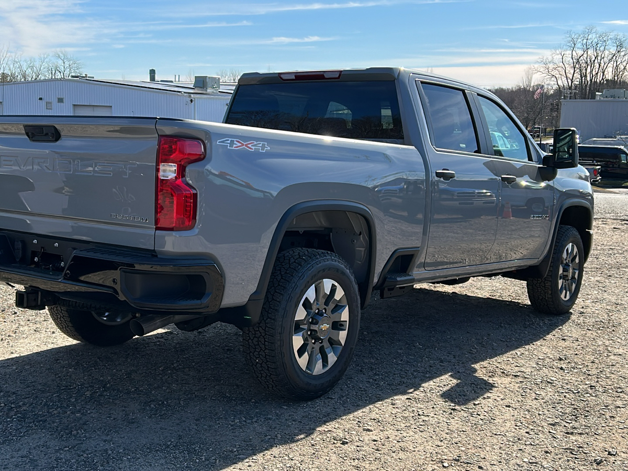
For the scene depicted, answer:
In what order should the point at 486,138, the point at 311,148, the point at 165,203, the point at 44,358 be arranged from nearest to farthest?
the point at 165,203 < the point at 311,148 < the point at 44,358 < the point at 486,138

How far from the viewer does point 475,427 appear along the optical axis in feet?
13.3

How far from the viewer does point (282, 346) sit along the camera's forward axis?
3983 mm

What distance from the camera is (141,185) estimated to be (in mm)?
3522

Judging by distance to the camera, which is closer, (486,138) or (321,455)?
(321,455)

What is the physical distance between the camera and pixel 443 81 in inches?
217

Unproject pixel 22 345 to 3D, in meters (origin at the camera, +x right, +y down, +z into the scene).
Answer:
(-2.09, 0.79, 5.25)

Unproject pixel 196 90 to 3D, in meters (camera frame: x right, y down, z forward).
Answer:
(-5.88, -7.27, 36.80)

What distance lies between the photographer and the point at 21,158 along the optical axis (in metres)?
3.98

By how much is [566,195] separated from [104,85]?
3495cm

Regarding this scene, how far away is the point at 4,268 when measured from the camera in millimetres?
3951

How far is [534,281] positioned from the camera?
679cm

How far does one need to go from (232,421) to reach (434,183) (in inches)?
84.1

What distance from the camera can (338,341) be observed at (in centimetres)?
443

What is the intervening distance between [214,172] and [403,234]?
1700 millimetres

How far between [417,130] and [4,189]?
267cm

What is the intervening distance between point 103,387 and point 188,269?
1.38m

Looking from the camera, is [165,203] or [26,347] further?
[26,347]

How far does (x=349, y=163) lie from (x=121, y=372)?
1.97m

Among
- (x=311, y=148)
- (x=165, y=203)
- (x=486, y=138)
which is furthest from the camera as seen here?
(x=486, y=138)

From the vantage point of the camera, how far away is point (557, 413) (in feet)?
14.2

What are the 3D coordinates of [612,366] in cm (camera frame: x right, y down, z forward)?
(211, 93, 531)
